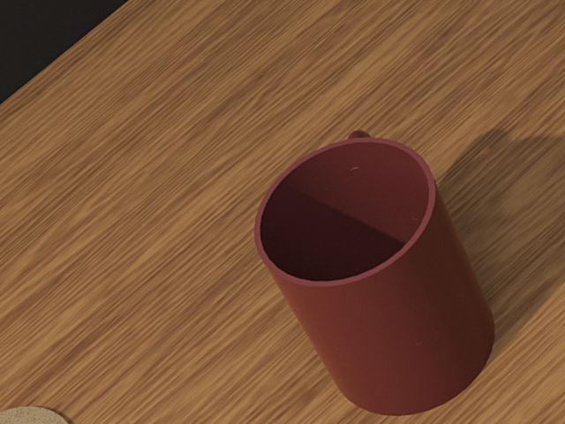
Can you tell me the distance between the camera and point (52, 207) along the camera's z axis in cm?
96.0

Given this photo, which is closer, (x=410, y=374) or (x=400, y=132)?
(x=410, y=374)

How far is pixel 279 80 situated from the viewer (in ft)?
3.15

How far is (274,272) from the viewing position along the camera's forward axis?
702 millimetres

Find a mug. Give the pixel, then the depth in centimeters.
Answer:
[390, 310], 70.0 centimeters

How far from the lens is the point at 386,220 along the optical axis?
782 millimetres

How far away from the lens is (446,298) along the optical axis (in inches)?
28.24

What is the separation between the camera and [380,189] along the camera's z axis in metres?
0.76

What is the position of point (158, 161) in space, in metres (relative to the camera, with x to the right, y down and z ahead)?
(-0.078, -0.032, 0.952)

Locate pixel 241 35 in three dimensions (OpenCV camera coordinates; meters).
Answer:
(-0.027, -0.117, 1.002)

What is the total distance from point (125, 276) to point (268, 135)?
0.13 meters

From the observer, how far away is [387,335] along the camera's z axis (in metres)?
0.71

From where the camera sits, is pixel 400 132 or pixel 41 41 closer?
pixel 400 132

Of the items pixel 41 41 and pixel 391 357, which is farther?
pixel 41 41

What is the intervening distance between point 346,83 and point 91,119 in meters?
0.18

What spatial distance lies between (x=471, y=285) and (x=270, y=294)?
14.5cm

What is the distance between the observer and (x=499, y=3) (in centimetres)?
93.3

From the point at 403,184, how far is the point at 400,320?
79 mm
